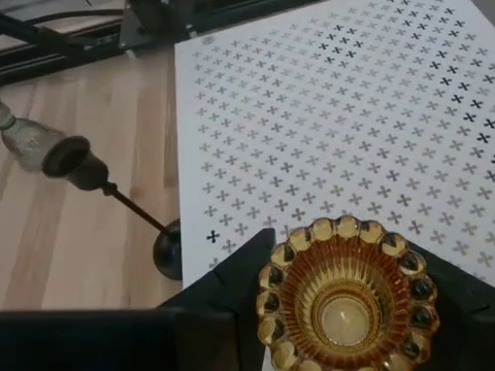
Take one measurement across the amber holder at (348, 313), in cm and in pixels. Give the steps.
Actual size ≈ 3.7 cm
Edges: (260, 293), (436, 293)
Apparent size = 436 − 260 = 176 px
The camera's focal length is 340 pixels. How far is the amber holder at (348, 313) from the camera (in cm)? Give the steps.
Depth = focal length × actual size / apparent size = 340 × 3.7 / 176 = 7.1 cm
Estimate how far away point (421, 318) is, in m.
0.068
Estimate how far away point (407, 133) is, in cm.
18.8
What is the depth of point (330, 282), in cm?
7.8
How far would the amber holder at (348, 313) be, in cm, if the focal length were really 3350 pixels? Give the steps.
Depth = focal length × actual size / apparent size = 3350 × 3.7 / 176 = 70.4 cm
